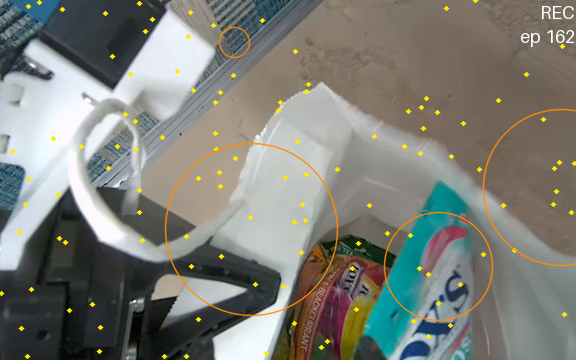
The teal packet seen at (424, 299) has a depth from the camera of 20 cm.
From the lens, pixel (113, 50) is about 12 cm away.
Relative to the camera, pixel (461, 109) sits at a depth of 45 cm.
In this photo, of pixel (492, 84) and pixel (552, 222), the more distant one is pixel (492, 84).
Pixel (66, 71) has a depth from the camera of 11 cm.
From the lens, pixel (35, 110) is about 12 cm away.
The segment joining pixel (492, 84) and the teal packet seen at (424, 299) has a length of 35 cm.
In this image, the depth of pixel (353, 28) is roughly 53 cm.
